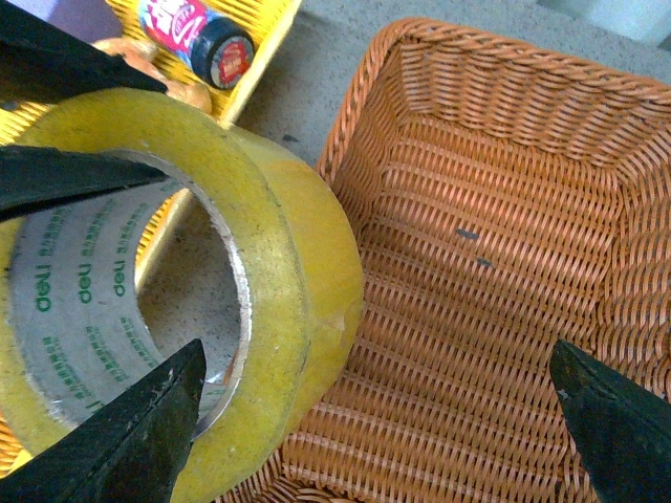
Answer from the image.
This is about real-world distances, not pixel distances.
The point at <299, 115> and the point at <221, 332> are 18 cm apart.
The distance from the camera to the point at <221, 332> comes out to 29 cm.
Between the point at <299, 115> and the point at <607, 461>, the more distant from the lens is the point at <299, 115>.
The point at <63, 217> appears at a camera distance of 13 cm.
Measured in 3D, the distance from the point at <63, 217> to the point at <459, 427> is 24 cm.
Between the point at <433, 177> and the point at <459, 427>, the greater distance from the camera belongs to the point at <433, 177>.
Looking through the camera, the point at <653, 108> is about 27 cm away.
Straight-line distance, the point at <607, 461> to the point at <433, 177>: 25 cm.
